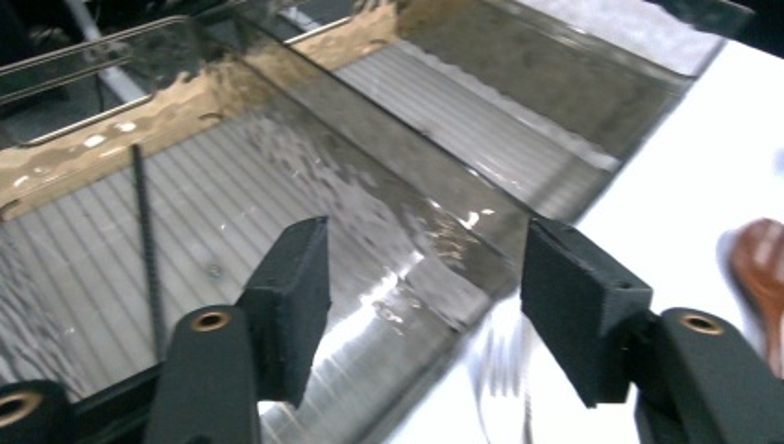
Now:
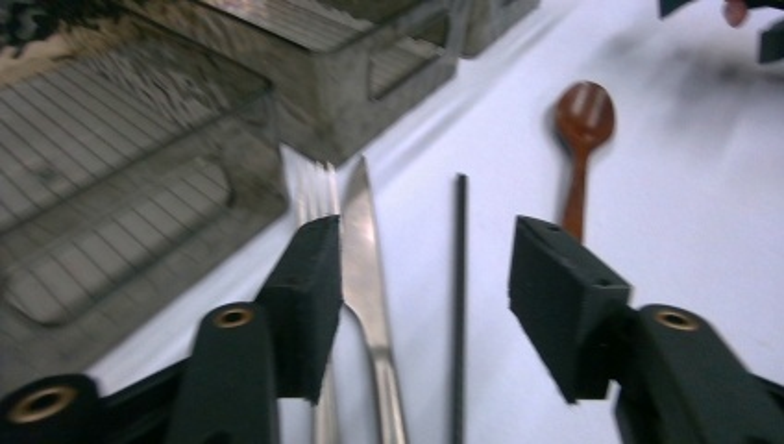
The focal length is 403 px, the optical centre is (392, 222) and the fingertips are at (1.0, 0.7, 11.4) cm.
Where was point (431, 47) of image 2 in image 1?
[613, 159]
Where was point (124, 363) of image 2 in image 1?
out of view
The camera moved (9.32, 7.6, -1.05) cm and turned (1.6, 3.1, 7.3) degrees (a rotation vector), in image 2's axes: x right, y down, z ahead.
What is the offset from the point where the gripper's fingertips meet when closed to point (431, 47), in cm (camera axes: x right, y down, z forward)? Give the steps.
Same point in image 1: (613, 159)
Lens distortion: small
Without the rotation = (613, 159) rotated by (-1.6, -3.1, -7.3) degrees = (576, 147)
Disparity in x = 576 - 431 = 145 px
Pixels from centre = 576 - 392 = 184 px
Depth = (focal length * move right - pixels from centre * move ahead) / disparity = (403 * 9.32 - 184 * (-1.05)) / 145 = (3755.96 - (-193.2)) / 145 = 3949.16 / 145 = 27.2 cm
Right of the camera = (x - centre x) * depth / focal length = (431 - 392) * 27.2 / 403 = 2.6 cm
Down from the camera = (y - centre y) * depth / focal length = (47 - 222) * 27.2 / 403 = -11.8 cm
From the fingertips = (right, down, depth) - fingertips = (2.6, -11.8, 27.2) - (1.0, 0.7, 11.4) = (1.6, -12.5, 15.8) cm
Between the fingers? no
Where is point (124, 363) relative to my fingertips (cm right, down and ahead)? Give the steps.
Same point in image 1: out of view, so can't triangulate
Depth by eye: about 17.0 cm
Right of the camera = (x - centre x) * depth / focal length = (124 - 392) * 17.0 / 403 = -11.3 cm
Down from the camera = (y - centre y) * depth / focal length = (363 - 222) * 17.0 / 403 = 5.9 cm
From the fingertips = (right, down, depth) - fingertips = (-11.3, 5.9, 17.0) - (1.0, 0.7, 11.4) = (-12.3, 5.2, 5.6) cm
Between the fingers? no
